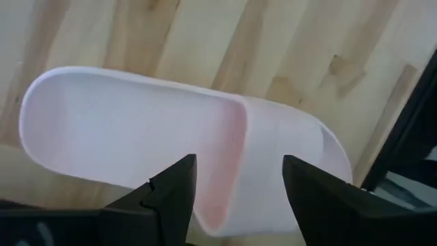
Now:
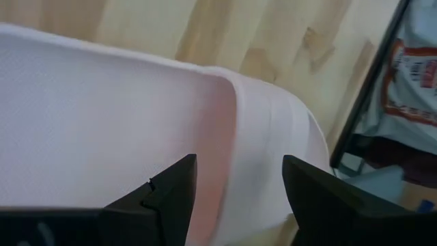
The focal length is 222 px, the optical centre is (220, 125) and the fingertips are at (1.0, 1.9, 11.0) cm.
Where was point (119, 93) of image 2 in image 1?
[167, 113]
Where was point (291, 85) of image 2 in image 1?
[317, 107]
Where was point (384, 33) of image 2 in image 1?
[429, 55]
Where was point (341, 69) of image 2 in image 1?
[374, 92]
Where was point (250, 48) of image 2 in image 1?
[275, 76]
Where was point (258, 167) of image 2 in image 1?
[266, 172]
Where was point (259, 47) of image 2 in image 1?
[284, 76]
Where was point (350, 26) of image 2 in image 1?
[384, 51]
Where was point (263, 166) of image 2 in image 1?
[271, 171]
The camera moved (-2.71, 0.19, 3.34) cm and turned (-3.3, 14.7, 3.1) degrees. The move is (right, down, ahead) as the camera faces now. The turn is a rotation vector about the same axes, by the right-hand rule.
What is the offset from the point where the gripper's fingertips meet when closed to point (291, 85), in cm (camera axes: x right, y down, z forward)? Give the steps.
Same point in image 1: (317, 107)
Lens distortion: small
With the camera's turn undone = (317, 107) rotated by (3.3, -14.7, -3.1) degrees = (254, 92)
Parallax in x = 254 - 291 = -37 px
Pixels from centre = 254 - 220 = 34 px
Depth = (focal length · move right - pixels from centre · move ahead) / parallax = (222 · (-2.71) - 34 · 3.34) / (-37) = (-601.62 - 113.56) / (-37) = -715.18 / (-37) = 19.3 cm
Right of the camera = (x - centre x) · depth / focal length = (291 - 220) · 19.3 / 222 = 6.2 cm
Down from the camera = (y - centre y) · depth / focal length = (85 - 125) · 19.3 / 222 = -3.5 cm
From the fingertips = (right, down, depth) - fingertips = (6.2, -3.5, 19.3) - (1.0, 1.9, 11.0) = (5.2, -5.4, 8.3) cm
Between the fingers? no
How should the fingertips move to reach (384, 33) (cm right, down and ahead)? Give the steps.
Same point in image 1: (429, 55)
Lens distortion: small
With the camera's turn undone = (429, 55) rotated by (3.3, -14.7, -3.1) degrees = (340, 46)
Parallax in x = 340 - 384 = -44 px
Pixels from centre = 340 - 220 = 120 px
Depth = (focal length · move right - pixels from centre · move ahead) / parallax = (222 · (-2.71) - 120 · 3.34) / (-44) = (-601.62 - 400.8) / (-44) = -1002.42 / (-44) = 22.8 cm
Right of the camera ≈ 17.1 cm
Down from the camera ≈ -9.5 cm
From the fingertips = (right, down, depth) - fingertips = (17.1, -9.5, 22.8) - (1.0, 1.9, 11.0) = (16.1, -11.4, 11.8) cm
Between the fingers? no
